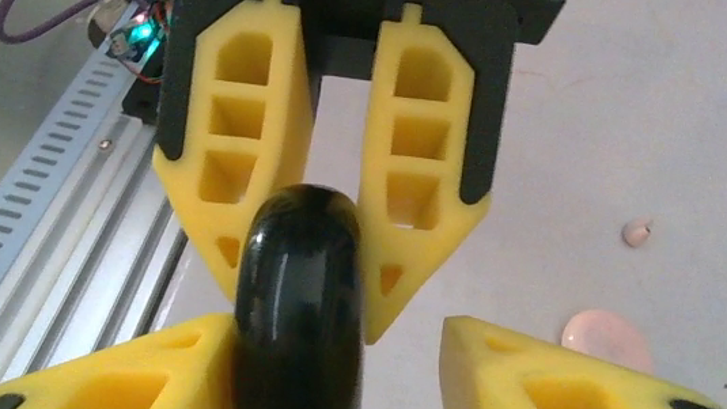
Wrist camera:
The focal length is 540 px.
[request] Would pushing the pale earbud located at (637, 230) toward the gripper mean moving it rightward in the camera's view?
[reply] no
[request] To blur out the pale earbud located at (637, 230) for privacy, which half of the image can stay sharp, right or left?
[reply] left
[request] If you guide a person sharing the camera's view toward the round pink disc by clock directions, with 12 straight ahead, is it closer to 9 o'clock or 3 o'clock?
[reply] 3 o'clock
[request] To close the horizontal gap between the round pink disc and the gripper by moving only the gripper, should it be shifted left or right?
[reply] right
